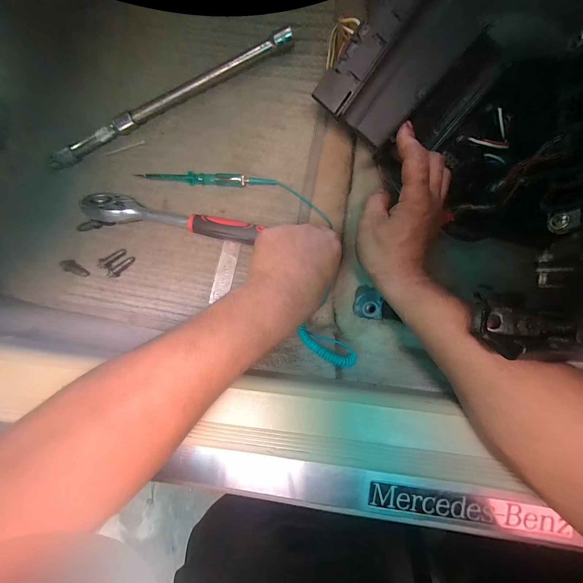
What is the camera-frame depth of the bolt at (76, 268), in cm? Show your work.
Edges: (59, 263), (90, 273)
Physical span across the line of sight ~ 4.5 cm
Apparent span = sqrt((90 - 59)**2 + (273 - 263)**2) = 33 px
Focal length ~ 270 px
Depth = focal length * physical span / apparent span = 270 * 4.5 / 33 = 36.8 cm
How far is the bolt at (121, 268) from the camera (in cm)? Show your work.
Edges: (109, 277), (132, 256)
Physical span across the line of sight ~ 4.2 cm
Apparent span = sqrt((132 - 109)**2 + (277 - 256)**2) = 31 px
Depth = focal length * physical span / apparent span = 270 * 4.2 / 31 = 36.6 cm
